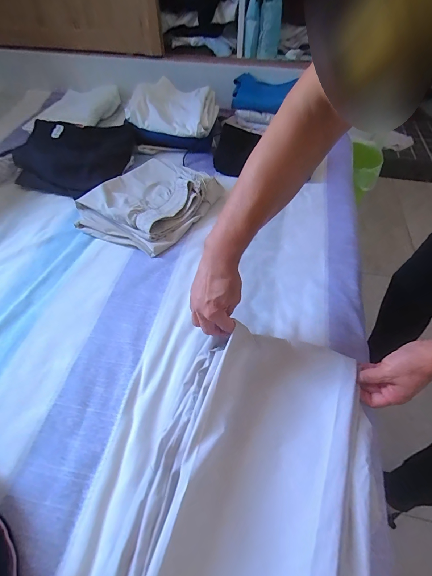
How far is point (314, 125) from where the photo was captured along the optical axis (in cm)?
31.5

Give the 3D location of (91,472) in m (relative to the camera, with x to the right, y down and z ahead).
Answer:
(-0.161, 0.238, 0.367)

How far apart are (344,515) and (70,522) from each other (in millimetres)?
317

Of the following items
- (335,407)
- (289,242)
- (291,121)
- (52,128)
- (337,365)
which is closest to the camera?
(291,121)

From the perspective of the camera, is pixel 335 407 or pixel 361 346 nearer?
pixel 335 407

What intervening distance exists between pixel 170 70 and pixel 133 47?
1.265 feet

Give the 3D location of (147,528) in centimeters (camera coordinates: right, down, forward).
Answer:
(-7.3, 25.7, 30.5)

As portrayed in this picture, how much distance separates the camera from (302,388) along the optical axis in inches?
16.17

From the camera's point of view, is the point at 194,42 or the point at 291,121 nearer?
the point at 291,121

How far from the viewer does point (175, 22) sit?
0.842 meters

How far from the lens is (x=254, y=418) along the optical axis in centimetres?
38.2

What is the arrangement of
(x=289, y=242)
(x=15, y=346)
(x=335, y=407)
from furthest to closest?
(x=289, y=242) > (x=15, y=346) > (x=335, y=407)

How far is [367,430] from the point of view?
0.368 m

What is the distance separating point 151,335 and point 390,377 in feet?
1.186

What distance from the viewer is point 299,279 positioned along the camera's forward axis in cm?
56.5

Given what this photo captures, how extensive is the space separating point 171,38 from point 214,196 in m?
0.612

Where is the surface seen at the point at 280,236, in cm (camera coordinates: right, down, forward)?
(14.1, -11.4, 62.1)

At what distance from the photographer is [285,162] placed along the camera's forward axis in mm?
329

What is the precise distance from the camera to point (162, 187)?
70.5 centimetres

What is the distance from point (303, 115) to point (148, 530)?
474 mm

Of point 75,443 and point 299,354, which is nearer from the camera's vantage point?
point 75,443

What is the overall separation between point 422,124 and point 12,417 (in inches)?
91.65

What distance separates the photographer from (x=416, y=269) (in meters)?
0.562
